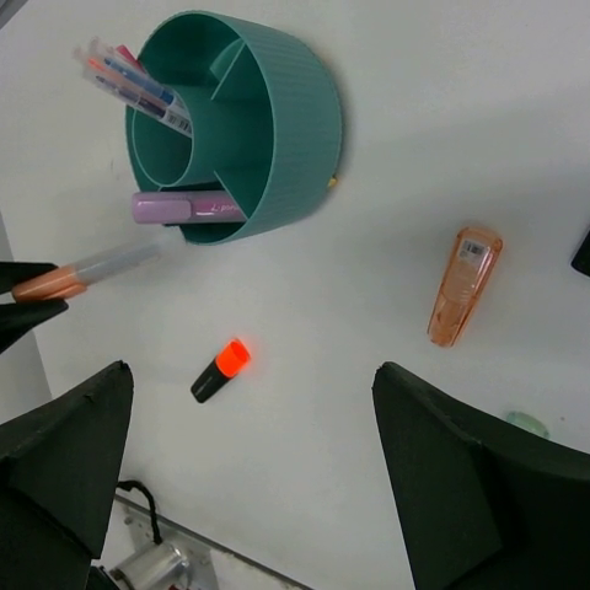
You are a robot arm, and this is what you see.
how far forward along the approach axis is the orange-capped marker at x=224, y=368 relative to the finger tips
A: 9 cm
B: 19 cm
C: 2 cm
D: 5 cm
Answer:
B
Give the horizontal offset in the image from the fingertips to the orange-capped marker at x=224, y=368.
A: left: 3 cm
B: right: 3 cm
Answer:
A
